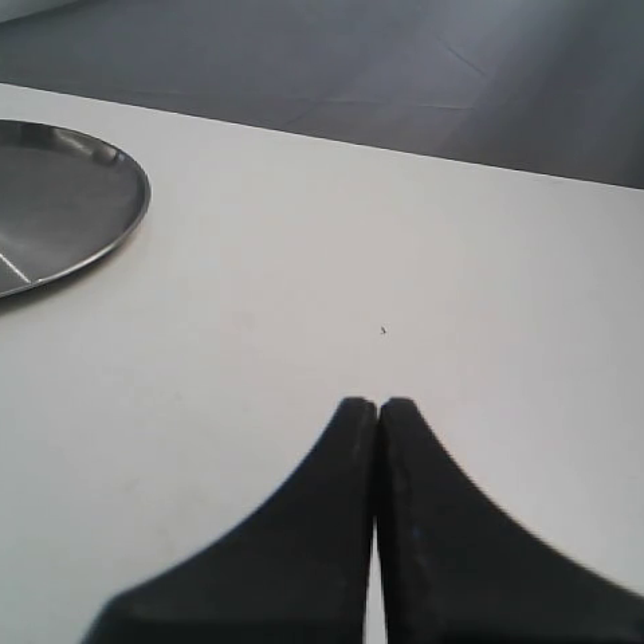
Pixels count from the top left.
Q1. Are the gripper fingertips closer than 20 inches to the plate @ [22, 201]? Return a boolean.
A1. True

